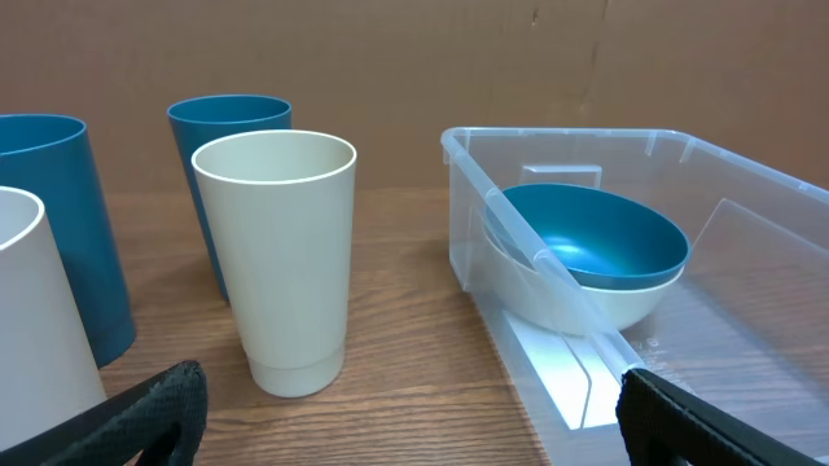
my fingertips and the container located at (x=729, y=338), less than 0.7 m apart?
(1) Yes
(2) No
1
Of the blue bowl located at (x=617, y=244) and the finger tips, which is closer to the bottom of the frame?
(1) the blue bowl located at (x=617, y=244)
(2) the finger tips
2
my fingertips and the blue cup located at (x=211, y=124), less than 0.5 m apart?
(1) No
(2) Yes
2
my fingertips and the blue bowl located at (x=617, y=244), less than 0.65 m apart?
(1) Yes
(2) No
1
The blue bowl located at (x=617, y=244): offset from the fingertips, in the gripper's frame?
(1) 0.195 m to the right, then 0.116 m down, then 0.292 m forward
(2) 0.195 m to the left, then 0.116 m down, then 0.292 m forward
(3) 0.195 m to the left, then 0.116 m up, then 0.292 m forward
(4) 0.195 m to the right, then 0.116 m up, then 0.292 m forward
1
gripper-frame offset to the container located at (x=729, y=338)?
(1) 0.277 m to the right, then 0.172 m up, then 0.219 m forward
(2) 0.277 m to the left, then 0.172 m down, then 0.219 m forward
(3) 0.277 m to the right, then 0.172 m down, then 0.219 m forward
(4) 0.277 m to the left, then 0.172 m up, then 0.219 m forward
3
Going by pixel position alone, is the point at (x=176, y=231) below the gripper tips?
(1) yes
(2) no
2
